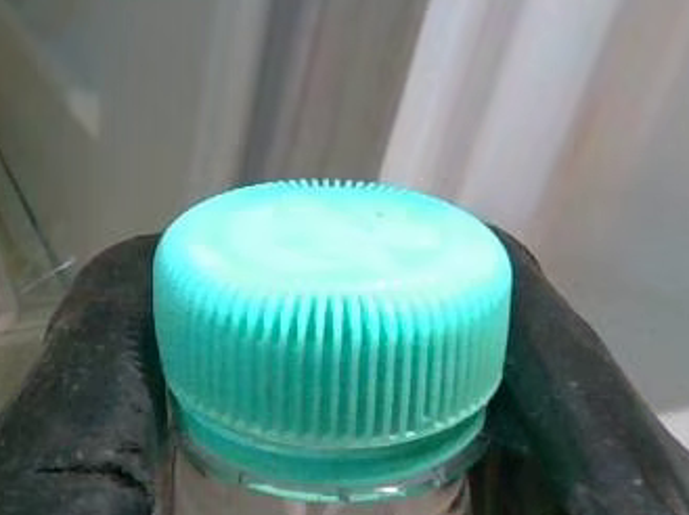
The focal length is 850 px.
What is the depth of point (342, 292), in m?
0.063
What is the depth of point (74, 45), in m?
0.315
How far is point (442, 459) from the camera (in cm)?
6.7
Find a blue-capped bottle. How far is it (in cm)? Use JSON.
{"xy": [334, 312], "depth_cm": 6.2}
